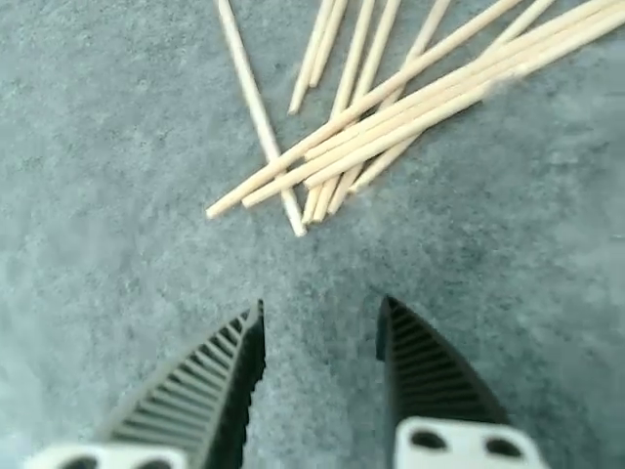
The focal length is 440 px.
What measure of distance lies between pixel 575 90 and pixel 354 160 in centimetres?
7.9

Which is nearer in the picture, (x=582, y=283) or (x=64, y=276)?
(x=582, y=283)

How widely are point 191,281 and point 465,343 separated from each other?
0.099 metres

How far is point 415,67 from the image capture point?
0.539ft

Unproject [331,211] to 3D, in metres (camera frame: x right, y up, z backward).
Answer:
(0.010, 0.007, -0.158)

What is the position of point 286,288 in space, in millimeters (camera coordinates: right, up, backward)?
(-6, -21, -157)

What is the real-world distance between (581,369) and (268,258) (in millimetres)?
105

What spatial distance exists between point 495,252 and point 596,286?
1.20 inches

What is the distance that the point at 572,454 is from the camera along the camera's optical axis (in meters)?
0.128

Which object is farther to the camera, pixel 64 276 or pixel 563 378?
pixel 64 276

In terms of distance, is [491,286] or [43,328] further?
[43,328]

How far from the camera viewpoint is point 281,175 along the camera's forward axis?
0.166 metres

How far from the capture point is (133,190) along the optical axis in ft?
0.626

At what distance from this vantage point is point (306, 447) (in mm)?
144

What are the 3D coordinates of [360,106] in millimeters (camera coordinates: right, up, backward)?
(21, 46, -163)

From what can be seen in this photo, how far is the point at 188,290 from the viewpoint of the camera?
16.7 centimetres

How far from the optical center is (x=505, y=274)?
0.143 metres

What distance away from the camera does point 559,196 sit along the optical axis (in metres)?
0.146

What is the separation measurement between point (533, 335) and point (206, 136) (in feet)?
0.468

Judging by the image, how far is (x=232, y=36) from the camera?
0.642ft

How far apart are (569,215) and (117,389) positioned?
0.551 ft
